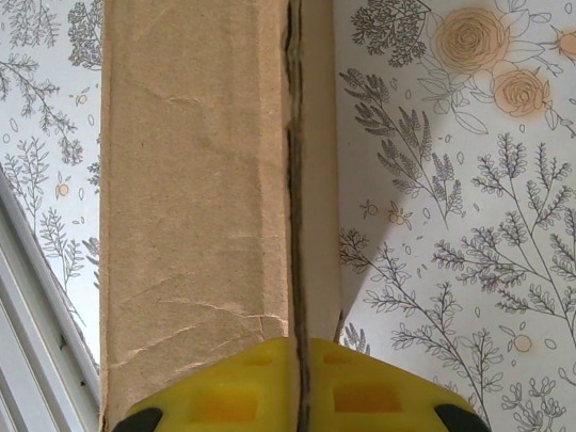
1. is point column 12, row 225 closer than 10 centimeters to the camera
No.
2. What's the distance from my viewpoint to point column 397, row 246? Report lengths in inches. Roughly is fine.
9 inches.
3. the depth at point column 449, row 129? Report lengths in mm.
236 millimeters.
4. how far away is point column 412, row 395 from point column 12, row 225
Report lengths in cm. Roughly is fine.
31 centimeters.
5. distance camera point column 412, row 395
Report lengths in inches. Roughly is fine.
3 inches.
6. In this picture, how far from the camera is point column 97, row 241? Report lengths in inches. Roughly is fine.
11 inches.
